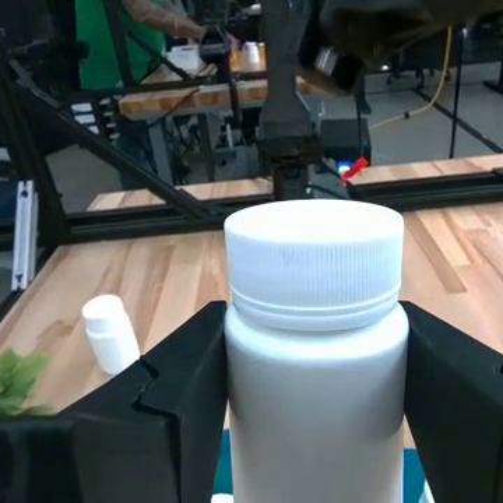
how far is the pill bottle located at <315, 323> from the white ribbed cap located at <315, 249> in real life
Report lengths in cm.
1.4 centimetres
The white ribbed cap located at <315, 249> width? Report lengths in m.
0.033 metres
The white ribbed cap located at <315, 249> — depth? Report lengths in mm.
81 millimetres
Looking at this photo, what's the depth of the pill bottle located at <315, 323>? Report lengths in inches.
3.3 inches
